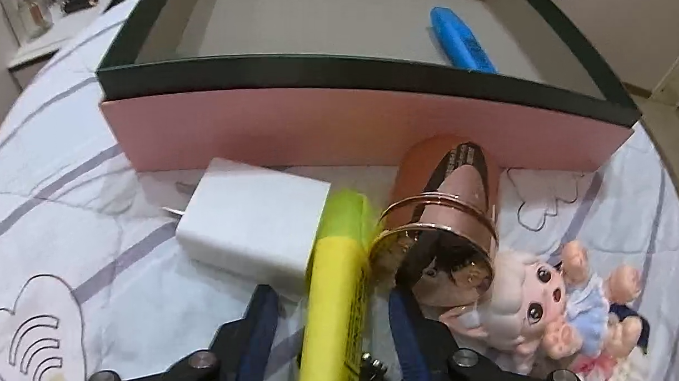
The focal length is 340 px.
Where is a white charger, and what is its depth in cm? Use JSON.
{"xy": [250, 222], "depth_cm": 11.8}
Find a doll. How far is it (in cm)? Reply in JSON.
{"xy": [525, 300], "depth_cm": 10.7}
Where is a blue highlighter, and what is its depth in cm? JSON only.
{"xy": [457, 39], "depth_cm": 19.9}
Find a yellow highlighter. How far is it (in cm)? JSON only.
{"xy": [340, 267], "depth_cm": 10.9}
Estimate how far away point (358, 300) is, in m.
0.11
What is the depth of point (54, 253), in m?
0.12
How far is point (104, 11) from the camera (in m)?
0.70
